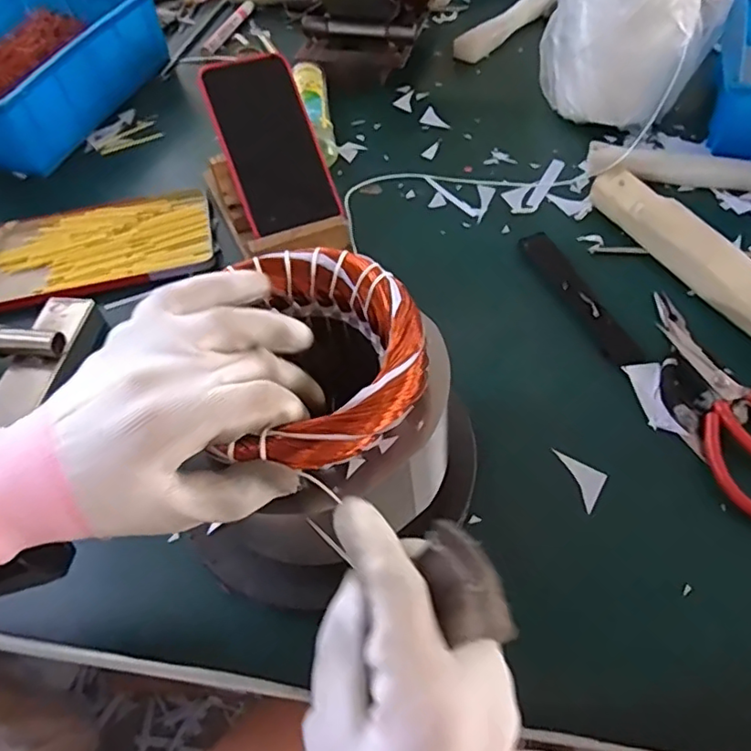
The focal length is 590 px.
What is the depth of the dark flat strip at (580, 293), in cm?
47.5
